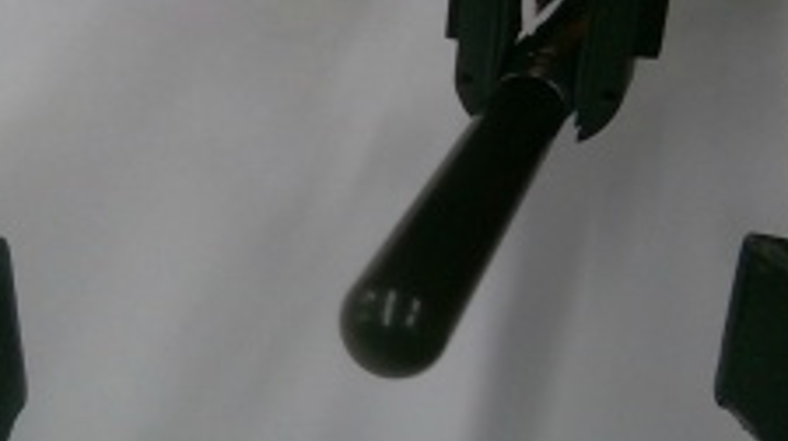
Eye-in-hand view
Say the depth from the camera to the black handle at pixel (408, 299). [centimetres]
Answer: 11.1 centimetres.
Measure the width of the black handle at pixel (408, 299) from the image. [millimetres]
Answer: 14 millimetres.
